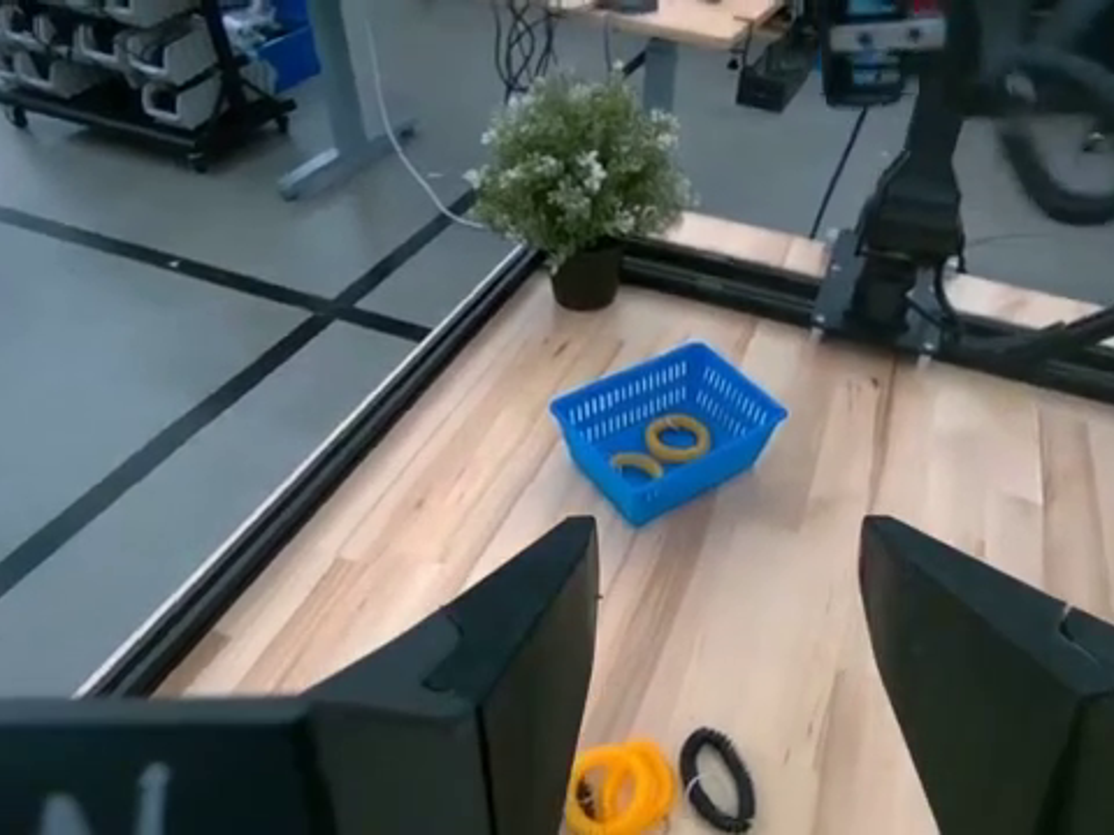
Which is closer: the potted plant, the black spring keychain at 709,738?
black spring keychain
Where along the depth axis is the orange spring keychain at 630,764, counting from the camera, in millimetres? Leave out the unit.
428
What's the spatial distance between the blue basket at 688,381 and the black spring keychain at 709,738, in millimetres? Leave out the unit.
305
